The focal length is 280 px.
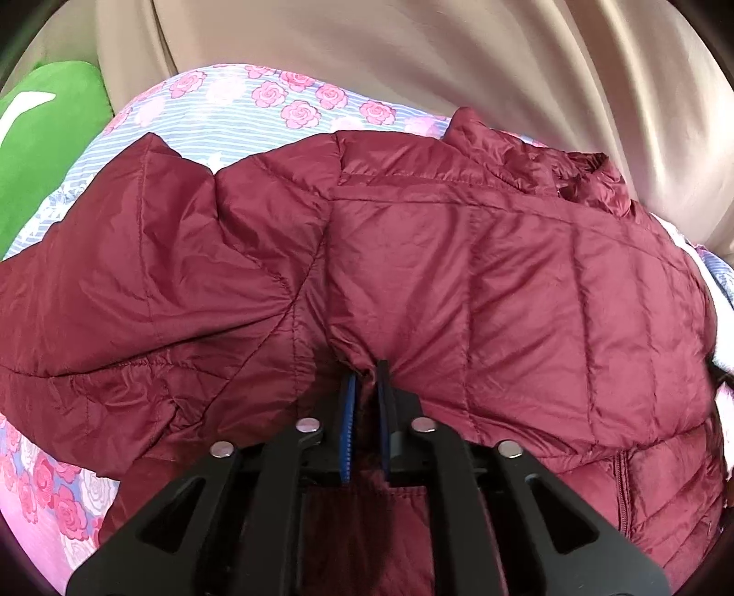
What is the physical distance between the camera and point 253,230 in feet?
0.392

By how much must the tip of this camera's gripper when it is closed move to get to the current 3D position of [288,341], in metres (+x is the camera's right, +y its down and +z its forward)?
(-0.029, -0.019, -0.027)

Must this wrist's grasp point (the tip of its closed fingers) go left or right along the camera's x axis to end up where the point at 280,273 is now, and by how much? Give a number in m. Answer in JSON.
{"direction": "left", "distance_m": 0.036}

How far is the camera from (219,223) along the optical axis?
12.3 centimetres

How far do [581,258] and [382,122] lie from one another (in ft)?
0.687

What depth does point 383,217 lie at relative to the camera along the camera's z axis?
5.13 inches

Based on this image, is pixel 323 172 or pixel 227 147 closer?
pixel 323 172

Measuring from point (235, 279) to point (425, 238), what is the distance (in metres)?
0.087

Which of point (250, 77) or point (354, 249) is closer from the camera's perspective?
point (354, 249)

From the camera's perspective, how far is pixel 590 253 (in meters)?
0.134

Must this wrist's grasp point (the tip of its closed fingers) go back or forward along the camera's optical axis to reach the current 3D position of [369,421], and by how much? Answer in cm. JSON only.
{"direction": "back", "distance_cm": 3.3}

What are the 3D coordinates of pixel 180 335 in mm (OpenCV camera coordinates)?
(-74, 14, 94)

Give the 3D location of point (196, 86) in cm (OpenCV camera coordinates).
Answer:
(-16.4, -20.5, 17.5)

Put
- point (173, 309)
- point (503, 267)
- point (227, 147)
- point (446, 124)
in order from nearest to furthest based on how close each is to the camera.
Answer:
1. point (173, 309)
2. point (503, 267)
3. point (227, 147)
4. point (446, 124)

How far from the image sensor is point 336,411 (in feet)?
0.281

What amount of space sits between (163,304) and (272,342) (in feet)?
0.170

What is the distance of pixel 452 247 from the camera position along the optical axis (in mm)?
127

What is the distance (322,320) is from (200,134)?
205mm

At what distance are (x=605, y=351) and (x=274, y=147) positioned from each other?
264 mm

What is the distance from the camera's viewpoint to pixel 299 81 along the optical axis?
21.3cm

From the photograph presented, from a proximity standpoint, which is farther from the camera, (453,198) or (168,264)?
(453,198)

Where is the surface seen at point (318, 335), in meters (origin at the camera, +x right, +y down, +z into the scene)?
(-0.019, 0.014, 0.107)

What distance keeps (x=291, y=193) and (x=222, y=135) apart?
0.127 metres

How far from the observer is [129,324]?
0.283ft

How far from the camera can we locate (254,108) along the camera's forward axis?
196mm

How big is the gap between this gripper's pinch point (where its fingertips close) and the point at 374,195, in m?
0.087

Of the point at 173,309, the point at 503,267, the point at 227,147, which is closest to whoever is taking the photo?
the point at 173,309
